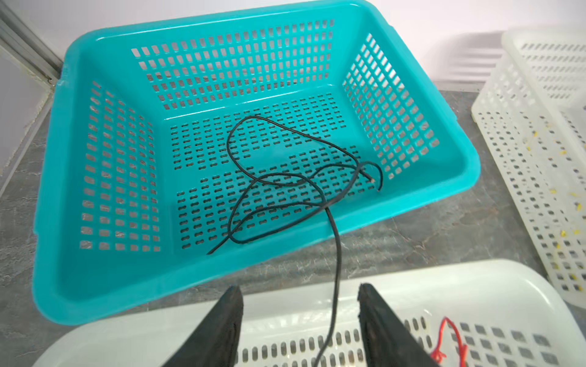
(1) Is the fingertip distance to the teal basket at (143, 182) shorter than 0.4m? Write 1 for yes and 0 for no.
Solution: 1
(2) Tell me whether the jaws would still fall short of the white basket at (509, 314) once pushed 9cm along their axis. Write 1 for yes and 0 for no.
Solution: 0
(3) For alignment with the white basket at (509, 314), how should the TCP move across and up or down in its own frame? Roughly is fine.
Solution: right: 17cm, down: 7cm
